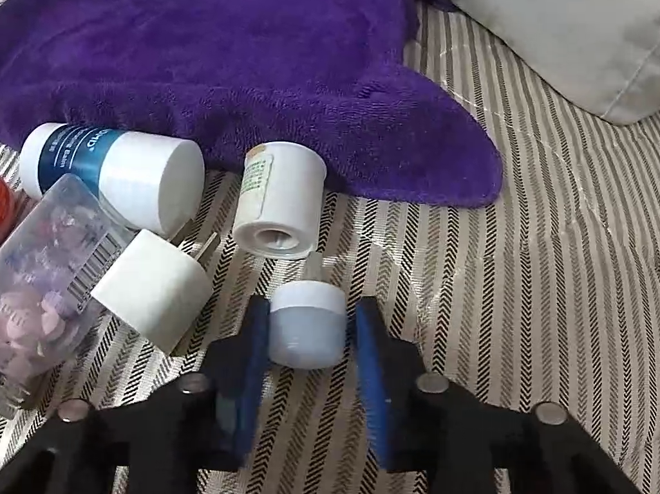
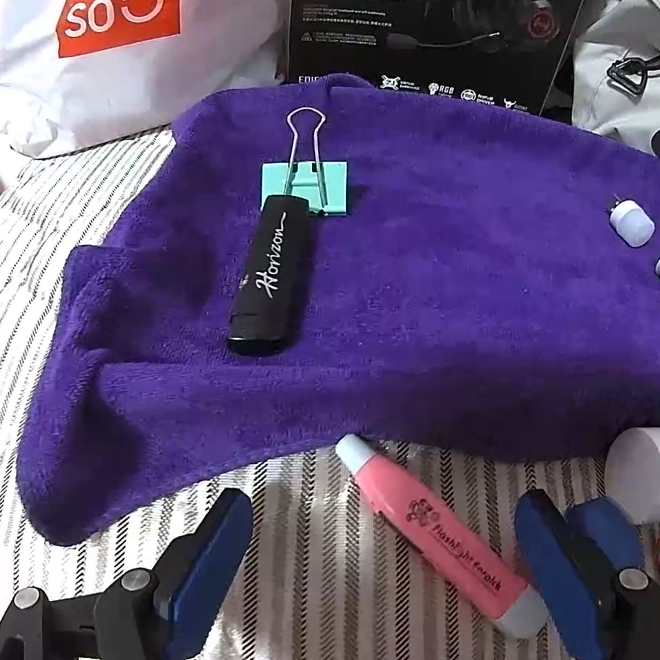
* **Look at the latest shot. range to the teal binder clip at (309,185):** 181 mm
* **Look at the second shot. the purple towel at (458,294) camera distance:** 174 mm
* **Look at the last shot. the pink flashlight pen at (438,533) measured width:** 16 mm
